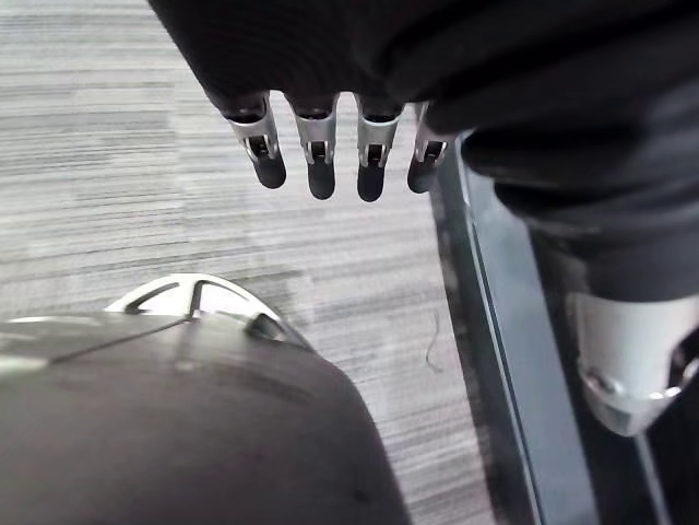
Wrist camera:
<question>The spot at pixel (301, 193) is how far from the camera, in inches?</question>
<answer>The spot at pixel (301, 193) sits 24.6 inches from the camera.</answer>
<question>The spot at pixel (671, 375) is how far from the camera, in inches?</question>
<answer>The spot at pixel (671, 375) sits 3.4 inches from the camera.</answer>
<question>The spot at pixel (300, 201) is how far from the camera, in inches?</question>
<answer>The spot at pixel (300, 201) sits 24.5 inches from the camera.</answer>
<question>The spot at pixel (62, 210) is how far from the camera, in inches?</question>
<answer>The spot at pixel (62, 210) sits 21.2 inches from the camera.</answer>
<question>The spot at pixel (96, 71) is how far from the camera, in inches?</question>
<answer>The spot at pixel (96, 71) sits 22.7 inches from the camera.</answer>
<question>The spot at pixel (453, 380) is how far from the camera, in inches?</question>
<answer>The spot at pixel (453, 380) sits 24.4 inches from the camera.</answer>
